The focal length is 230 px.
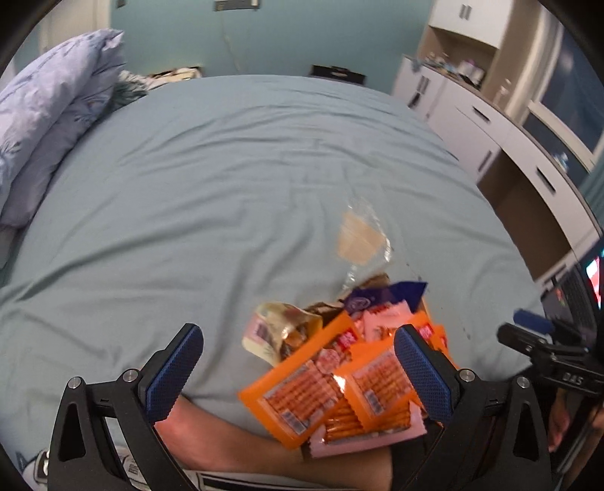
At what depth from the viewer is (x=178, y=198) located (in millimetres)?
328

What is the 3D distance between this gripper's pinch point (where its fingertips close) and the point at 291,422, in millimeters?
84

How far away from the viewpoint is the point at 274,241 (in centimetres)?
31.1

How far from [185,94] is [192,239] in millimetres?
673

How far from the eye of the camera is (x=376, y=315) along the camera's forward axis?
8.15 inches

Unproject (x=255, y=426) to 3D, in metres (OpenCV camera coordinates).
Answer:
(-0.043, 0.168, 0.189)

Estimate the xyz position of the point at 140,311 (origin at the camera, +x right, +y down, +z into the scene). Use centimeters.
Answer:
(-18.8, 6.2, 23.0)

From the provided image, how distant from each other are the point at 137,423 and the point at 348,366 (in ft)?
0.519

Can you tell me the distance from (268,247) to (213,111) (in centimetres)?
47.3

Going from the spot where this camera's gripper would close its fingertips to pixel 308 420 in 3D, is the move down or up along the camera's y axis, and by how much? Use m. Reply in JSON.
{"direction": "down", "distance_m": 0.086}

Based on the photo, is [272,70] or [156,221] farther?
[272,70]

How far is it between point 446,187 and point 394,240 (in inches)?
11.03

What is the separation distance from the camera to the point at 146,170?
0.358m

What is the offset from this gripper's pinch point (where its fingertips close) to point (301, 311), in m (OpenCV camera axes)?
(0.004, 0.007, 0.053)

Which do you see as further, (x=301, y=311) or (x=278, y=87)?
(x=278, y=87)

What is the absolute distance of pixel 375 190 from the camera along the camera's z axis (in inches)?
15.96

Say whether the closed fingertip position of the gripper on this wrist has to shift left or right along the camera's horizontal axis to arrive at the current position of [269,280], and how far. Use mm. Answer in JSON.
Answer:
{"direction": "left", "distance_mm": 33}

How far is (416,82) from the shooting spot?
3.942ft

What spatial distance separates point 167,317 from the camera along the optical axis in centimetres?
23.3

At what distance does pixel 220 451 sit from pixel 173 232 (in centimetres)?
27.9

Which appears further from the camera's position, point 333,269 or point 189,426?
point 333,269

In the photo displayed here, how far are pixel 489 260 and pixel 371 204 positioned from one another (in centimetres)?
28.9

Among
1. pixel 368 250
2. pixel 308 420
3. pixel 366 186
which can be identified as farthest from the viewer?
pixel 366 186

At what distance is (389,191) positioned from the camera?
1.346 ft

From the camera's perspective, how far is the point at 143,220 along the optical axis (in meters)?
0.297

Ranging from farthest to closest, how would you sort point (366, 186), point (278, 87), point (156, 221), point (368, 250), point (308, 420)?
1. point (278, 87)
2. point (366, 186)
3. point (156, 221)
4. point (368, 250)
5. point (308, 420)

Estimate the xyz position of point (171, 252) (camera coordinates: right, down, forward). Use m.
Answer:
(-0.167, -0.009, 0.278)
